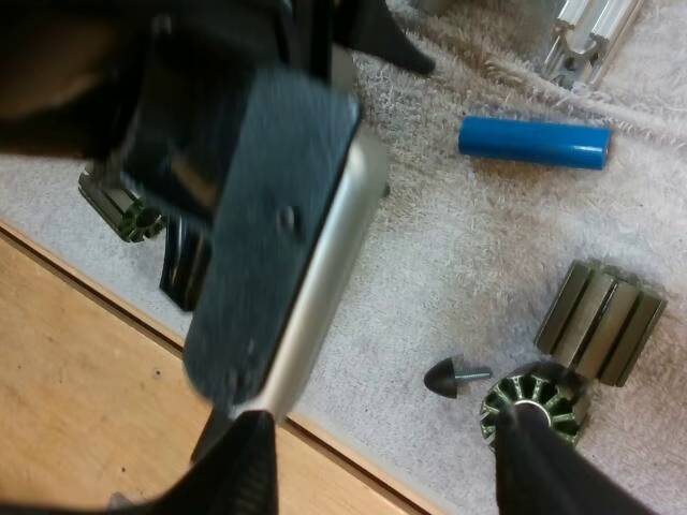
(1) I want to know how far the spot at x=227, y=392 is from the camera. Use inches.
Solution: 7 inches
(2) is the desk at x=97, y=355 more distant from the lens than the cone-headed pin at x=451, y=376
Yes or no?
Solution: yes
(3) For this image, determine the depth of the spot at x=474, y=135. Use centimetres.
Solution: 30 centimetres
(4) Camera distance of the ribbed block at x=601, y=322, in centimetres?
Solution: 26 centimetres
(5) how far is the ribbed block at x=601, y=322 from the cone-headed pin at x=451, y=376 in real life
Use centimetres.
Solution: 8 centimetres
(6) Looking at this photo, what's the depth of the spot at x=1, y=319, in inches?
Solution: 18 inches
